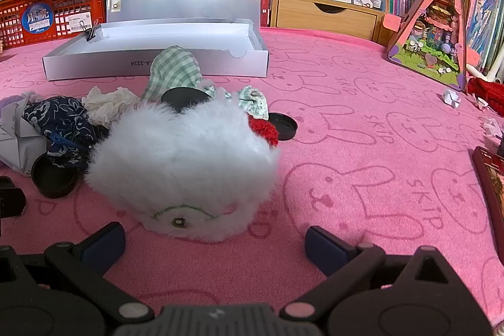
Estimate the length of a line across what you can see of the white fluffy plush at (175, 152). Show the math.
Real span ≈ 8.1 cm
Opposite edges: (123, 115), (257, 212)
Apparent span = √((257 − 123)² + (212 − 115)²) = 165 px
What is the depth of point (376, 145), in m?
0.233
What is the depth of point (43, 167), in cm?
17.5
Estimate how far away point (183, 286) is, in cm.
13.1
